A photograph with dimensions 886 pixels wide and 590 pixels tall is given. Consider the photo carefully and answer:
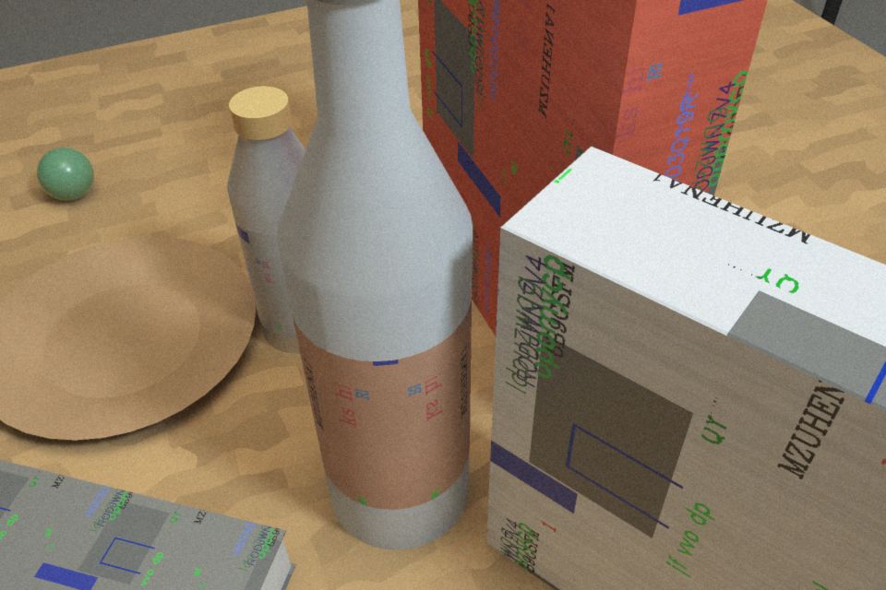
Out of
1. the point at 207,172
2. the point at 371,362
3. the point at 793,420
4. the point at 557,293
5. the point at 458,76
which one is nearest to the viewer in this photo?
the point at 793,420

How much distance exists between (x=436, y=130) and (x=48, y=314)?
27.9 cm

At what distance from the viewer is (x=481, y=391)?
0.501 m

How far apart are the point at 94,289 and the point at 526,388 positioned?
35.9cm

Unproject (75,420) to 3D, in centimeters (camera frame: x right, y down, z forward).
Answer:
(-21.0, 7.2, 47.5)

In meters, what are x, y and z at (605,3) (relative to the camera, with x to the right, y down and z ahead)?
(0.059, -0.106, 0.302)

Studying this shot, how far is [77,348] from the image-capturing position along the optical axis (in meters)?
0.525

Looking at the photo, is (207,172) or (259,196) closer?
(259,196)

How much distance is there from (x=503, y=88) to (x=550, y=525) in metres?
0.209

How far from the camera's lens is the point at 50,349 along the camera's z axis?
52.5 cm

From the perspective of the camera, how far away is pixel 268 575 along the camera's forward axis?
0.392 meters

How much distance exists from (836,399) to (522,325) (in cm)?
10.9

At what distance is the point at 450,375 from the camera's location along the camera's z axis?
35.0 centimetres

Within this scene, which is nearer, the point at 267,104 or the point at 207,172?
the point at 267,104

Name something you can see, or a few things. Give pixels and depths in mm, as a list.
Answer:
- ball [65, 173]: 611 mm

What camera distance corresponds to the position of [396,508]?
1.312 ft

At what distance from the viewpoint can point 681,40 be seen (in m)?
0.303

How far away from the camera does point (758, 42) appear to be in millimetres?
794
